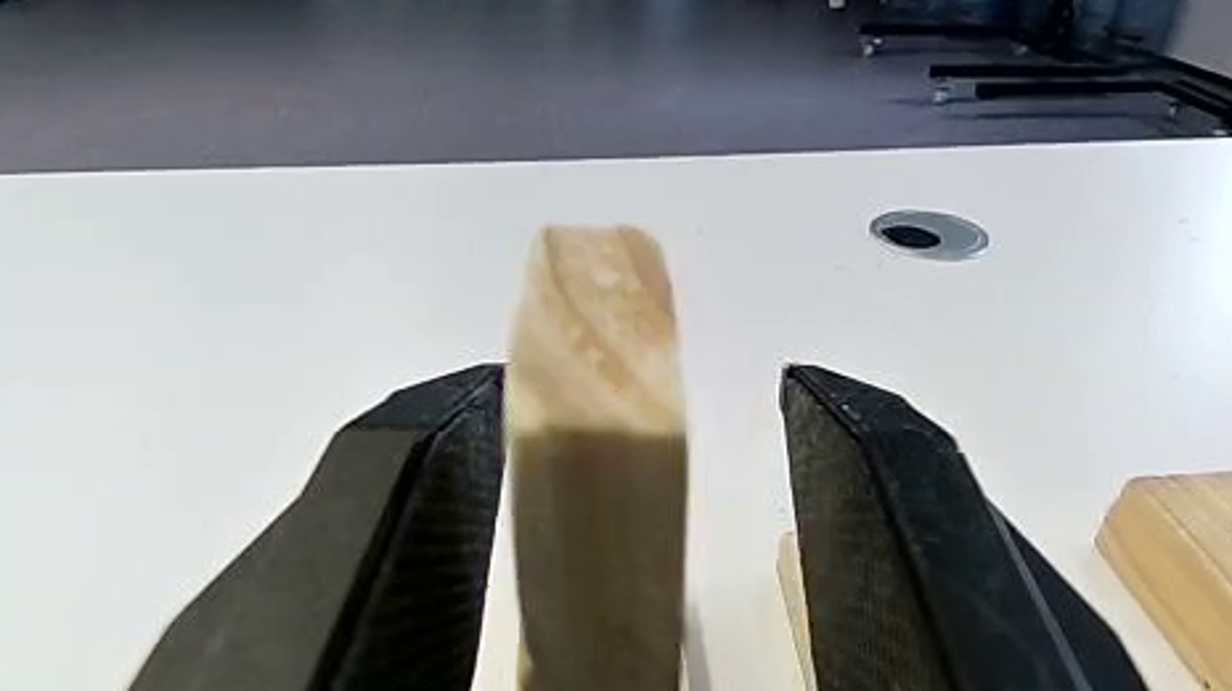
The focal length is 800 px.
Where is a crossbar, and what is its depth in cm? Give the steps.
Location: (597, 501)
Edges: (516, 566), (683, 558)
Apparent size = sqrt((683 - 516)**2 + (566 - 558)**2) = 167 px
Physical size ~ 1.5 cm
Depth = focal length * physical size / apparent size = 800 * 1.5 / 167 = 7.2 cm
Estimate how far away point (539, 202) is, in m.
0.43
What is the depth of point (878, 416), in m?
0.08
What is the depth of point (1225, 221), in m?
0.43
